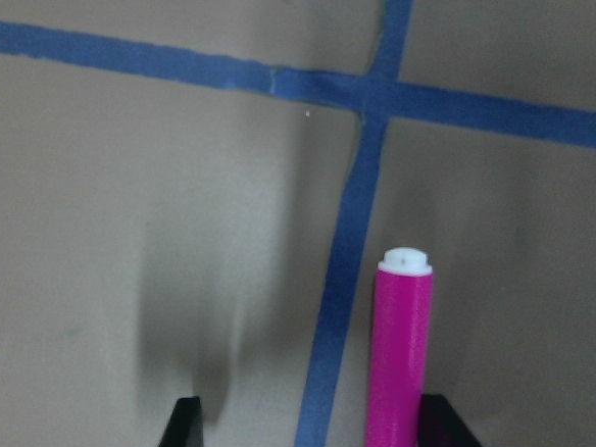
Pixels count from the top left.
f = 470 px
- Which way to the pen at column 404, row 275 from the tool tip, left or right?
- My answer: right.
